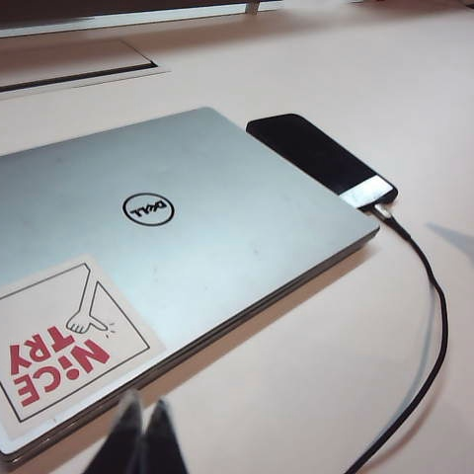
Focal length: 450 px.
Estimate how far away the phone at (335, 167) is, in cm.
49.9
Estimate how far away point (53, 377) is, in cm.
23.5
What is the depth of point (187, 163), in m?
0.40
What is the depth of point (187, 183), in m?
0.38
